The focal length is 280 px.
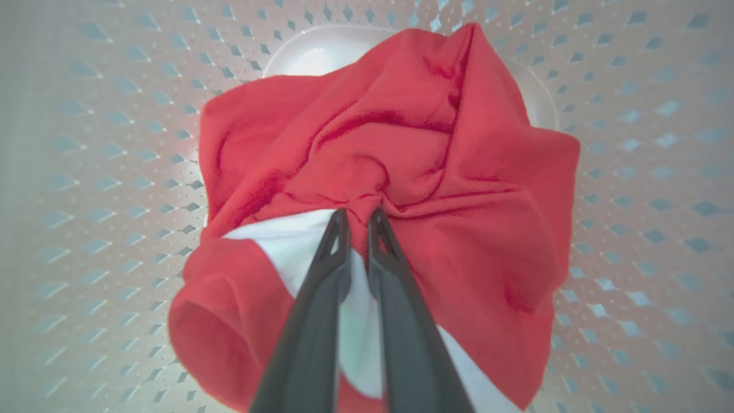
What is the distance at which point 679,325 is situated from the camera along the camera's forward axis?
8.2 cm

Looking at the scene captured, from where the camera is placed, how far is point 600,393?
105 mm

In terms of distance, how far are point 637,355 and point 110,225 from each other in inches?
8.59

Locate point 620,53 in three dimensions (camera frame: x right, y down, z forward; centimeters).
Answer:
(9.7, -5.6, 10.4)

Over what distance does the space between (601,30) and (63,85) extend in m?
0.203

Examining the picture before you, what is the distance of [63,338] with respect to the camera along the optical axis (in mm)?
108

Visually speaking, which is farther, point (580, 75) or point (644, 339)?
point (580, 75)

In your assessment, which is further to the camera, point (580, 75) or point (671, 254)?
point (580, 75)

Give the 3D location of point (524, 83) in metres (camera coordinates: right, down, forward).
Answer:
(0.087, -0.063, 0.154)

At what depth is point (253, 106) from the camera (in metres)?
0.154

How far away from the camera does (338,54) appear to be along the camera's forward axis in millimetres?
174

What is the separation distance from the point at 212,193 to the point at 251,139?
0.127ft

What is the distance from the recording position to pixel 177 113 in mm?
140

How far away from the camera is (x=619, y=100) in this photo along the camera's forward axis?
108mm

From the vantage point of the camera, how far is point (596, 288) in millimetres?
116

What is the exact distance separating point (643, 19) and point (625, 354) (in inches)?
4.74

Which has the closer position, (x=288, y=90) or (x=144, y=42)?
(x=144, y=42)

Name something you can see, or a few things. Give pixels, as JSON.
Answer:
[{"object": "clothing", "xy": [436, 149]}]
